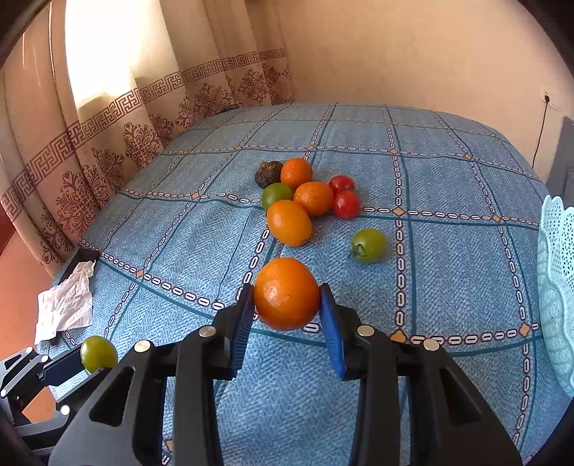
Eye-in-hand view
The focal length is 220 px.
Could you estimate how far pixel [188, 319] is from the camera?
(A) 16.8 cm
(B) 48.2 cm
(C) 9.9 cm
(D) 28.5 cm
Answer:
A
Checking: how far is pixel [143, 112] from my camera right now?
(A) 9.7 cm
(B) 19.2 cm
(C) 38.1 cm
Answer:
C
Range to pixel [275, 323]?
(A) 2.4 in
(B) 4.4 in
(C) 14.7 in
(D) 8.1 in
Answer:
B
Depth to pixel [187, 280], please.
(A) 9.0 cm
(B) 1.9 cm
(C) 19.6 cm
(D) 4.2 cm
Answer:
C
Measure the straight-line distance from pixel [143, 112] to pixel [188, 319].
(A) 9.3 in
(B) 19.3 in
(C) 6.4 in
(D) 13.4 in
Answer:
B
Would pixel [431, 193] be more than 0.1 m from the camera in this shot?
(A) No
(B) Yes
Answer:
B
